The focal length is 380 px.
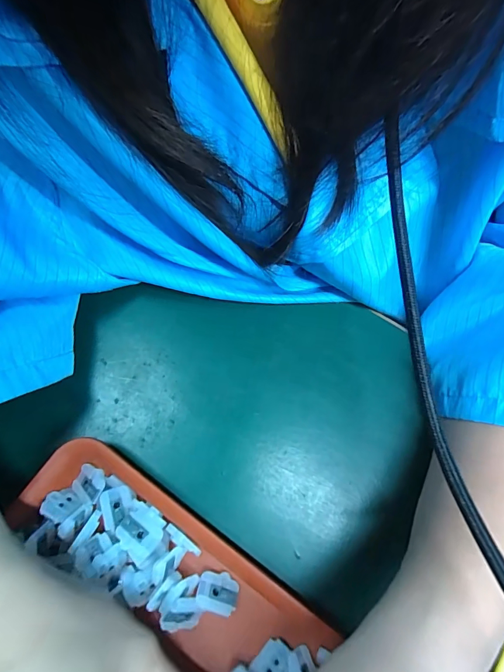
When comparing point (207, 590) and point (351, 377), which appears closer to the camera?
point (207, 590)

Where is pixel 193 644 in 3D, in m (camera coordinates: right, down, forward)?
(-0.029, 0.155, 0.192)

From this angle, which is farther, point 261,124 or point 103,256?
point 103,256

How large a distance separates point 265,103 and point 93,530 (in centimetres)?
22.0

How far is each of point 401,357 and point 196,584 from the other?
0.172 metres

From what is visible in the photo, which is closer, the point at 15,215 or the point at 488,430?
the point at 488,430

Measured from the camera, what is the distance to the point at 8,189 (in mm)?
200

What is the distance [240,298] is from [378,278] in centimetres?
8.2

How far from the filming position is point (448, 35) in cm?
13.2

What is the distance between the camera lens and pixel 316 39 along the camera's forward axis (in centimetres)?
15.3

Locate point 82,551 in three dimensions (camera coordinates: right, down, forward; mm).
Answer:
(-81, 104, 184)

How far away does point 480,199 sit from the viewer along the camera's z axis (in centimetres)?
17.2

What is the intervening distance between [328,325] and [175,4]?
176 millimetres

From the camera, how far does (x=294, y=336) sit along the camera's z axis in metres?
0.245

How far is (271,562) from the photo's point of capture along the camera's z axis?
20.4 cm

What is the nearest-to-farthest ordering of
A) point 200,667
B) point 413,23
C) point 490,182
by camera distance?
point 413,23 < point 490,182 < point 200,667

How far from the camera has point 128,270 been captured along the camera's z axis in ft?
0.733

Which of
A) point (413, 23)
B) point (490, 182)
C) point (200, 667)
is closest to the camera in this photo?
point (413, 23)

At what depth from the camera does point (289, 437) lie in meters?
0.226

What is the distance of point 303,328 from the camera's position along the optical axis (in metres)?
0.246

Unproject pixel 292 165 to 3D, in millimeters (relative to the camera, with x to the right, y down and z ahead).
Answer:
(19, -80, 180)

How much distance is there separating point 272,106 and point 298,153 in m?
0.023

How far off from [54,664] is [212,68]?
231 mm
